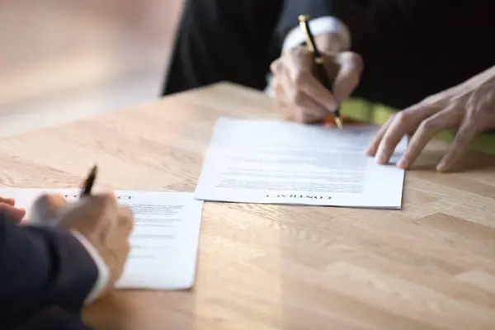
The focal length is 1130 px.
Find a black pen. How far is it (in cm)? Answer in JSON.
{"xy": [318, 62], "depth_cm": 130.7}
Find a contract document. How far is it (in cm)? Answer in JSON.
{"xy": [297, 166], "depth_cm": 114.9}
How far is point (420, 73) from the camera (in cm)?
159.4
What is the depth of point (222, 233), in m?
1.006
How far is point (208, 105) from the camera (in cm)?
133.8
